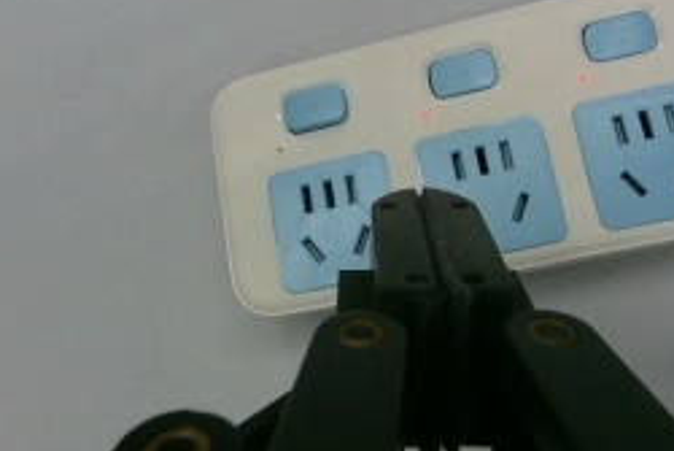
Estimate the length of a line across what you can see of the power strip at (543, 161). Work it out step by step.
Real size ≈ 6.9 cm
Edges: (509, 11), (567, 261)
Apparent size = √((567 - 509)² + (261 - 11)²) = 257 px
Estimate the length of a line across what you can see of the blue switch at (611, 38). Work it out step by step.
Real size ≈ 1.8 cm
Edges: (583, 44), (654, 29)
Apparent size = √((654 - 583)² + (44 - 29)²) = 73 px
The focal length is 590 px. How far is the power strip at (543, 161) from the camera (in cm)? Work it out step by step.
Depth = focal length × real size / apparent size = 590 × 6.9 / 257 = 15.8 cm
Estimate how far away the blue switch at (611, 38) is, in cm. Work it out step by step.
Depth = focal length × real size / apparent size = 590 × 1.8 / 73 = 14.5 cm
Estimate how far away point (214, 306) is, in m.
0.193
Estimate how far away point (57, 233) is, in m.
0.209
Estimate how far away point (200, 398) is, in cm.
18.8
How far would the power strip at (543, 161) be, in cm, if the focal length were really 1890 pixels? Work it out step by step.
Depth = focal length × real size / apparent size = 1890 × 6.9 / 257 = 50.7 cm
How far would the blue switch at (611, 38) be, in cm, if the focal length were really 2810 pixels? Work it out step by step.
Depth = focal length × real size / apparent size = 2810 × 1.8 / 73 = 69.3 cm
